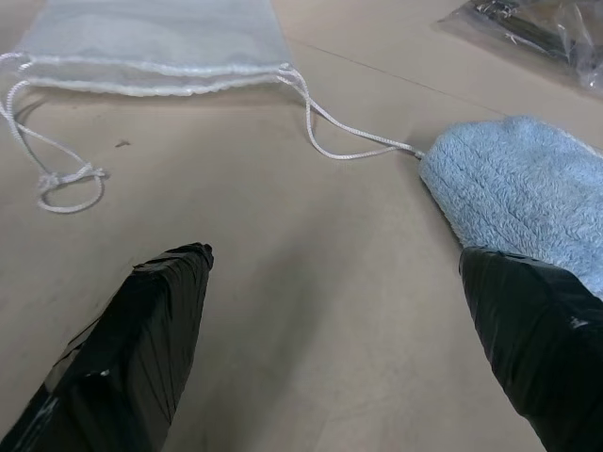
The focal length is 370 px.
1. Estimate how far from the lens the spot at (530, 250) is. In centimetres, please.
16.5
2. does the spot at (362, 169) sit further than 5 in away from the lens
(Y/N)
Y
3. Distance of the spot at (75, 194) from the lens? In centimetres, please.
18.7
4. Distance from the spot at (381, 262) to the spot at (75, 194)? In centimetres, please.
16.1
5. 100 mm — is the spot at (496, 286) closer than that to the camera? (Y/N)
Y
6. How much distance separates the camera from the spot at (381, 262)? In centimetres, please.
19.6
